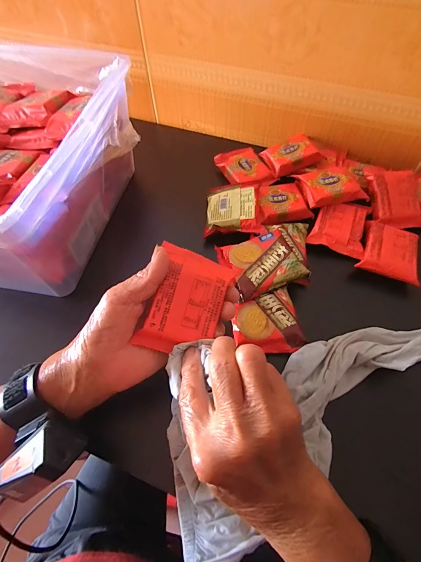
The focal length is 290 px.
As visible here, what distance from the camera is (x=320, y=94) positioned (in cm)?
41.0

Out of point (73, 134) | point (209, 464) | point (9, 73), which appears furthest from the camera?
point (9, 73)

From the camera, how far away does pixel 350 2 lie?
0.328 metres

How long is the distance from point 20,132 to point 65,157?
162mm

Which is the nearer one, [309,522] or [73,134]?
[309,522]

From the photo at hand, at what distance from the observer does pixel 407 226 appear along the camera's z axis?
1.260 feet

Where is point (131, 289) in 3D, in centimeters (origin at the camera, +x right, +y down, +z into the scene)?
(-6.2, 0.7, 22.8)

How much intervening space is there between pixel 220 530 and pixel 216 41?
0.559 metres

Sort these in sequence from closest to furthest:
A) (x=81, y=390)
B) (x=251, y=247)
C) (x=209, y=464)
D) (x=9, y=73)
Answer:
(x=209, y=464) → (x=81, y=390) → (x=251, y=247) → (x=9, y=73)

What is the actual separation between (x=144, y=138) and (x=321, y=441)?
56.0 centimetres

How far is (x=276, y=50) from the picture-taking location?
0.387 meters

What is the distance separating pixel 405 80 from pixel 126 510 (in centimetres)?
70.4

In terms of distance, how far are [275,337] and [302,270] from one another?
0.080m

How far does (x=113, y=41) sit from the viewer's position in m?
0.463

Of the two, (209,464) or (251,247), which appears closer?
(209,464)

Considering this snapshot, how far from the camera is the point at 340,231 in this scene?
36.0 centimetres

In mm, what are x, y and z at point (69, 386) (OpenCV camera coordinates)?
(-108, 81, 223)

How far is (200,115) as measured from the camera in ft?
1.660

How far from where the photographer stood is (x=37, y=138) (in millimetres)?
356

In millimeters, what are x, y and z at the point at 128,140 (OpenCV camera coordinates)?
(-112, -191, 396)

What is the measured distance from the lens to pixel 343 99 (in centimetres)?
40.3

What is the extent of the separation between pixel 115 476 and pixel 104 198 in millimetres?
424

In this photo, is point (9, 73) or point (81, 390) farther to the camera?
point (9, 73)
